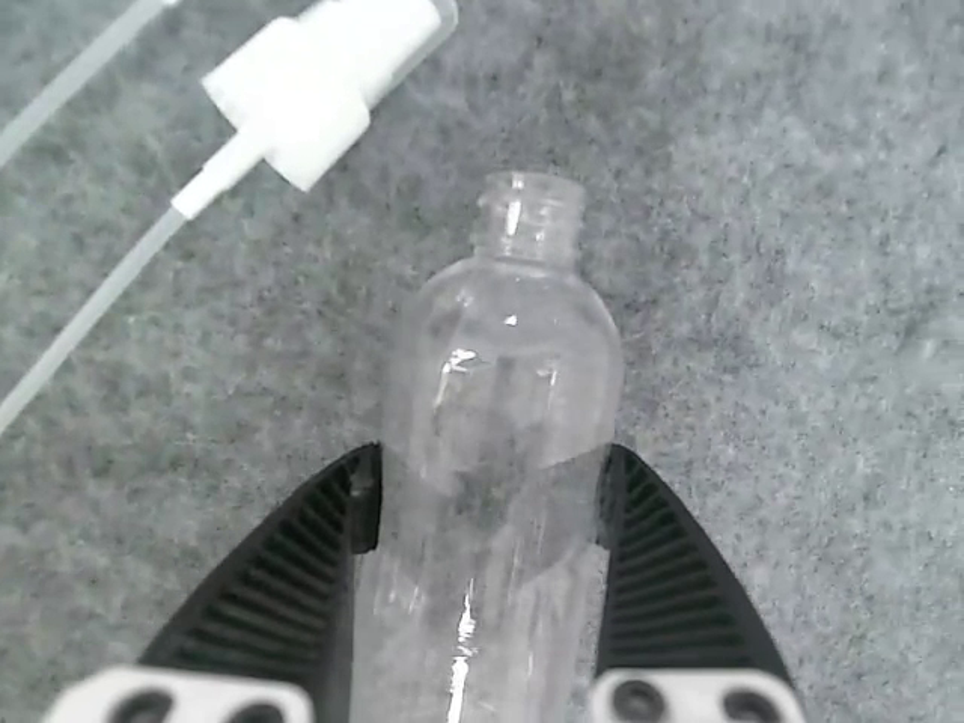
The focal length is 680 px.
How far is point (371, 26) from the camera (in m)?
0.114
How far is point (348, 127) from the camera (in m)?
0.115
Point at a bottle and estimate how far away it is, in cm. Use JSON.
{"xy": [457, 470], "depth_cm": 12.7}
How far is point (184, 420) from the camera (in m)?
0.127
